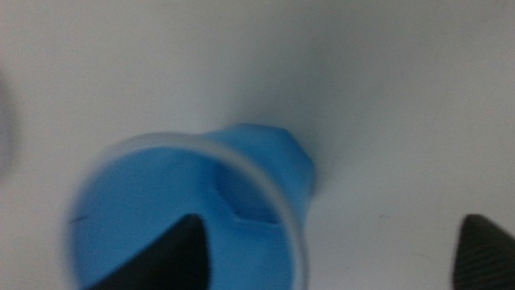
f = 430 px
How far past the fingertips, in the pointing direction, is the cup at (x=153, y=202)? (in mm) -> 39
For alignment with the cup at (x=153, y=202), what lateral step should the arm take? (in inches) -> 2.4 left
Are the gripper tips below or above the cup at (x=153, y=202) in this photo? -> below
